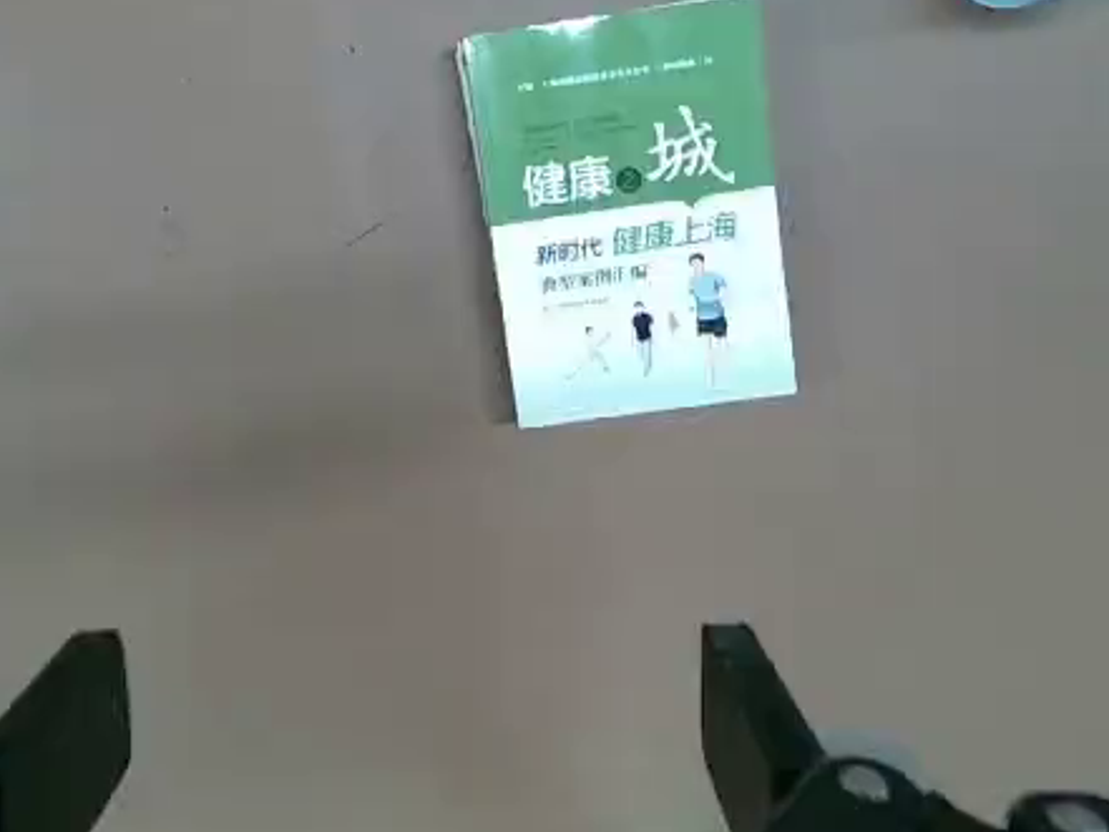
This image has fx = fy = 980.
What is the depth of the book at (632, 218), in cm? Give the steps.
Physical size ≈ 23.9 cm
Edges: (606, 16), (658, 410)
Apparent size = sqrt((658 - 606)^2 + (410 - 16)^2) = 397 px
Depth = focal length * physical size / apparent size = 980 * 23.9 / 397 = 59.0 cm
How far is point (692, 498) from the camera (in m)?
0.65
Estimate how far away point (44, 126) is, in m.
0.61
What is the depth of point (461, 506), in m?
0.65
